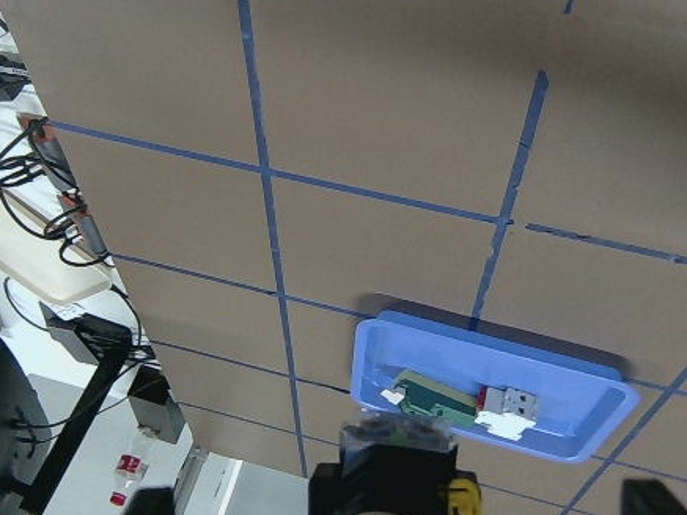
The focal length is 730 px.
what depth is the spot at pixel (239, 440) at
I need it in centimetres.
I'd estimate 145 cm.
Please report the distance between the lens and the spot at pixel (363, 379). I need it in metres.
Around 1.02 m.
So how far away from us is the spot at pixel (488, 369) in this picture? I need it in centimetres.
The camera is 94 cm from the spot at pixel (488, 369).
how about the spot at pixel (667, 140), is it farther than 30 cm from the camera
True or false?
True
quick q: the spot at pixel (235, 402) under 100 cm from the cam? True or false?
False
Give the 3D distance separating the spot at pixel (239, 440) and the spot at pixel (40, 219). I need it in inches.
Around 24 in.
